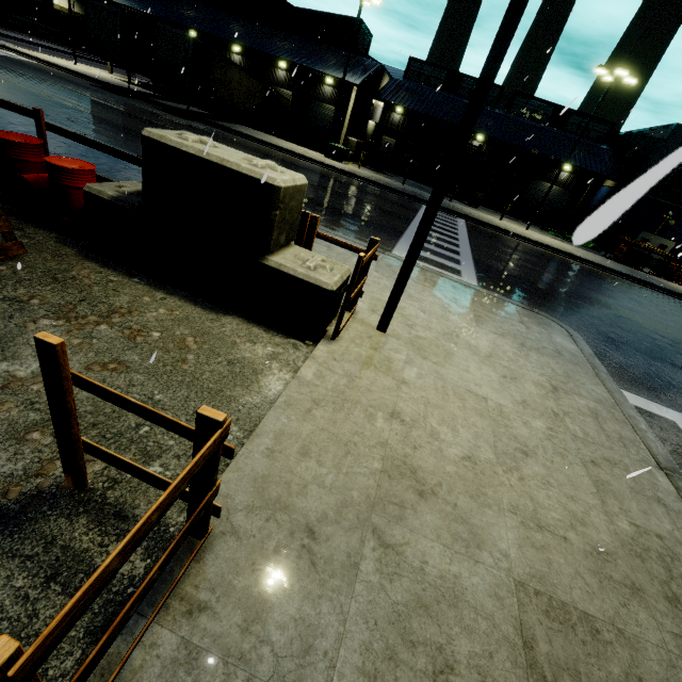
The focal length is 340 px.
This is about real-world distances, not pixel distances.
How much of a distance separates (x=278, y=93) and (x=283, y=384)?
37.3 m

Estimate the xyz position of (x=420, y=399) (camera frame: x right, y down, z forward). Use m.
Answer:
(1.03, 0.75, 4.41)

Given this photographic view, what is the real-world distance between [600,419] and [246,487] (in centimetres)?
547

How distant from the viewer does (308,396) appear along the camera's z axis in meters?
3.83

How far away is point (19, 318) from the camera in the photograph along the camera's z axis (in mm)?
3742

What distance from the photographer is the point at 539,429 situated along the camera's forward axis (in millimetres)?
4617

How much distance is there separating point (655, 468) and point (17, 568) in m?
6.80

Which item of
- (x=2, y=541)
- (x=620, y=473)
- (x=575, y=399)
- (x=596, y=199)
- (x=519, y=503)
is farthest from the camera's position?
(x=596, y=199)

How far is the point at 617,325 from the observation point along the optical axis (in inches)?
451

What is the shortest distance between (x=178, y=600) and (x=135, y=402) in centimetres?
123

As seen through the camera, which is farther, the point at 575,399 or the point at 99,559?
the point at 575,399

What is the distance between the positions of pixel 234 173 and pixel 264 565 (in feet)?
13.4

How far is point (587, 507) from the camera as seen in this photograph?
3676mm

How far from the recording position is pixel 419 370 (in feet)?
16.3

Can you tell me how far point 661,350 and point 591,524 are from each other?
33.8 feet

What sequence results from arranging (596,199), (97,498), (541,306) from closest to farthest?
(97,498) → (541,306) → (596,199)

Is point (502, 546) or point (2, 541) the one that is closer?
point (2, 541)

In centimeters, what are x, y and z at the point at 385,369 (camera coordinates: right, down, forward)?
(61, 39, 474)

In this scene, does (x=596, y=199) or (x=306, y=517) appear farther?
(x=596, y=199)

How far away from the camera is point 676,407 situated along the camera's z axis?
7.24 meters

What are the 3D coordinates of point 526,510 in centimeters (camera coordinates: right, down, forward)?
(185, 169, 339)

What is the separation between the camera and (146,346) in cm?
395

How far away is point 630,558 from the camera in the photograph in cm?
328
